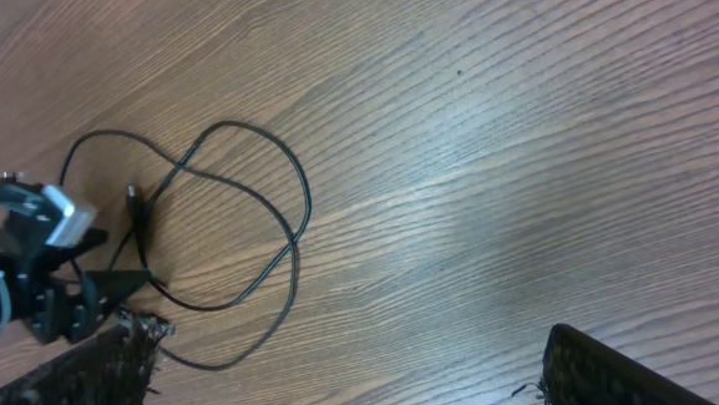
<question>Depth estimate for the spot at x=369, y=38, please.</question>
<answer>~14.4 in</answer>
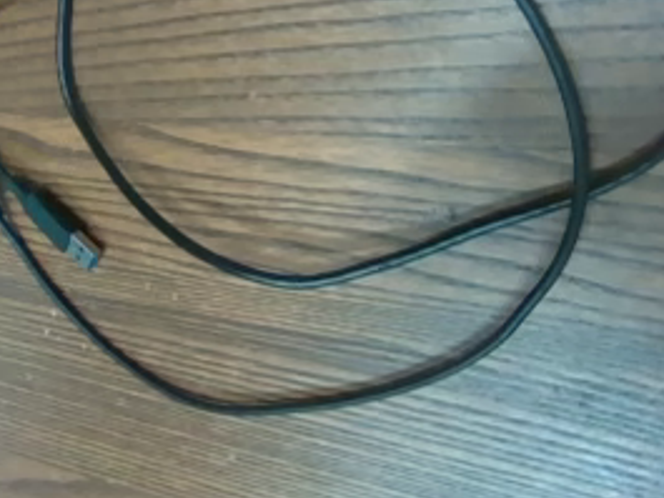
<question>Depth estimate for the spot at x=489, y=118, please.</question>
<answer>~9.9 in</answer>
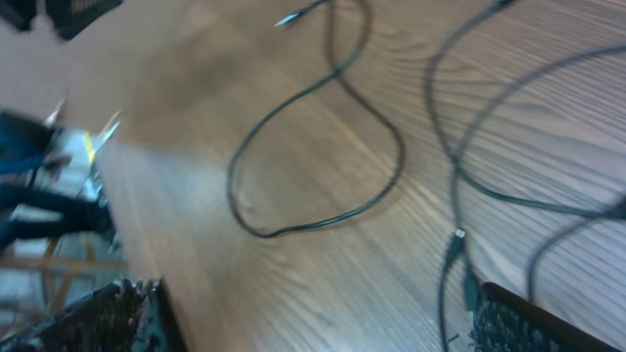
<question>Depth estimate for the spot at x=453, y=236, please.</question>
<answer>~12.0 in</answer>
